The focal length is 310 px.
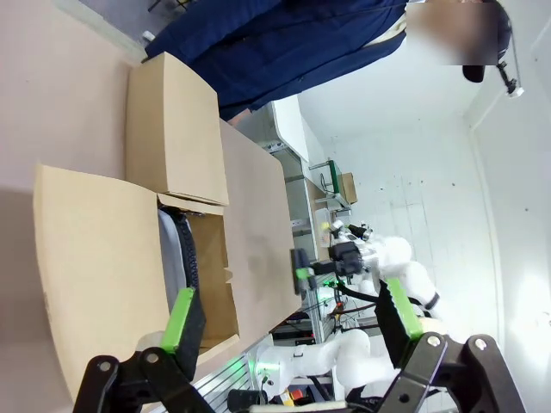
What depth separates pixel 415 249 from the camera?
3064mm

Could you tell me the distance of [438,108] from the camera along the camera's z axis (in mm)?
2932

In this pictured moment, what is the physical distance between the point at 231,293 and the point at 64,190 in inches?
14.44

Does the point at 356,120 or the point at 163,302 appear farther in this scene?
the point at 356,120

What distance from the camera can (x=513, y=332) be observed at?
230.7 centimetres

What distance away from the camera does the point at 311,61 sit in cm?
69.4

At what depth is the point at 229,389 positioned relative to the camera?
828 mm

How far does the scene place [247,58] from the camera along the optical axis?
0.678 meters

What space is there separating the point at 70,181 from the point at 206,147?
0.308m

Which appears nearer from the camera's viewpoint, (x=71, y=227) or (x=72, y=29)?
(x=71, y=227)

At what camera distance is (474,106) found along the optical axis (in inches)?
107.95

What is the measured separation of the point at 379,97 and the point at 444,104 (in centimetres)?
76.7

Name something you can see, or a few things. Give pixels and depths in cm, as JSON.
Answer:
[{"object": "box", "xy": [95, 249], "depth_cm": 25.7}, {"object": "pencil case", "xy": [171, 259], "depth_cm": 39.7}]

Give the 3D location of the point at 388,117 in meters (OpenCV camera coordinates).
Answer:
(1.224, -1.014, 3.132)

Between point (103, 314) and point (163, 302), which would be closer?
point (103, 314)

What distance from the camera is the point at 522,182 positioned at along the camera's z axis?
2.115 metres

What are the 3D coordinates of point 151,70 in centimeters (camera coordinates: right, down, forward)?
(-19.9, -22.4, 43.8)

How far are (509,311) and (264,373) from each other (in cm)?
284.6
